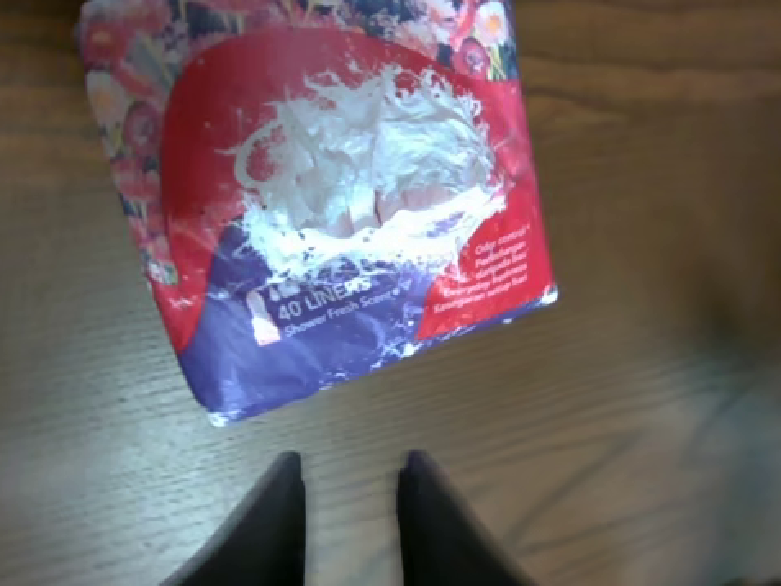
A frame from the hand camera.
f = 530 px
> Would the gripper still be short of the packet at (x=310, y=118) after advancing 3 cm in the direction it points? (Y/N)
Y
> how far is the packet off the gripper centerline, left or right? Report lengths in cm.
left 0.9 cm
> To line the tool tip up with the packet, do you move up or down in the image?
up
